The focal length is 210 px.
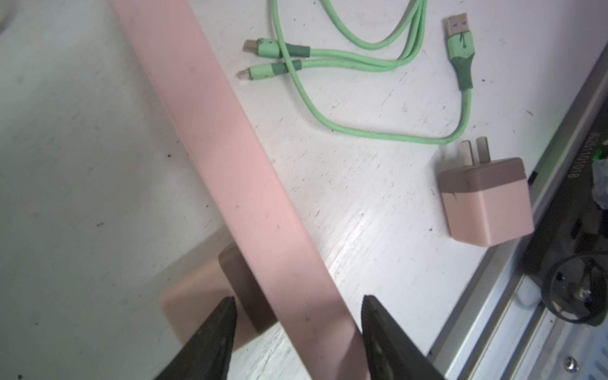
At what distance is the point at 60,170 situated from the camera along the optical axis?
11.2 centimetres

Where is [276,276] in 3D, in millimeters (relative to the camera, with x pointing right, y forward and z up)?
(-9, 86, -34)

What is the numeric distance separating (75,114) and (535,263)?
11.86 inches

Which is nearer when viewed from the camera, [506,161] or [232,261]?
[232,261]

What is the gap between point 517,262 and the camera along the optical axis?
154 millimetres

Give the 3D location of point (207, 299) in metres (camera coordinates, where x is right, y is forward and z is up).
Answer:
(-0.044, 0.101, -0.050)

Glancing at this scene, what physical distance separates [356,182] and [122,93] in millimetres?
145

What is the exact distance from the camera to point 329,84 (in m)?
0.139

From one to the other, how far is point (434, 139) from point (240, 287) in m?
0.150

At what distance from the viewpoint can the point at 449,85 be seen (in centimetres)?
15.4

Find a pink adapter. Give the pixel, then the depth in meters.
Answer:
[197,296], 0.101 meters

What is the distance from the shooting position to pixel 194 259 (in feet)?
0.395

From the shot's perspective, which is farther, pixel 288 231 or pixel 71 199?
pixel 71 199

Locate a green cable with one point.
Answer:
(459,41)

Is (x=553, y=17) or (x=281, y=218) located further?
(x=553, y=17)

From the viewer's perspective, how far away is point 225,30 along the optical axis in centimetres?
13.0

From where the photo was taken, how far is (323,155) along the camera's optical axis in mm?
136

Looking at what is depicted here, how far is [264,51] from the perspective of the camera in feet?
0.426

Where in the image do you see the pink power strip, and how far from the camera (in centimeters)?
(213, 131), 8.7 centimeters

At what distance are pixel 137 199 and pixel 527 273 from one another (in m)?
0.261
